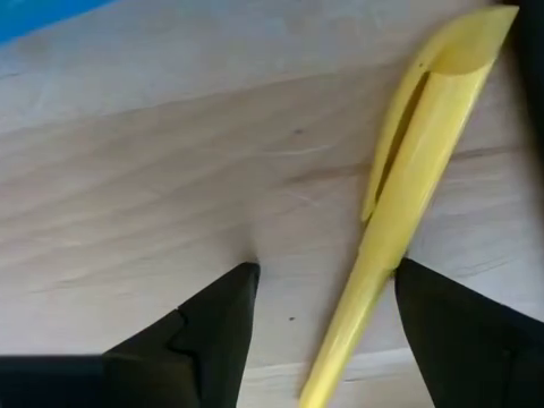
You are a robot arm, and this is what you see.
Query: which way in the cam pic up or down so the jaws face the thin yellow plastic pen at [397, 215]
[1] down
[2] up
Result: 2
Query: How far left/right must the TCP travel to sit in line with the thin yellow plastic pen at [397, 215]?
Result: 1.8 centimetres right
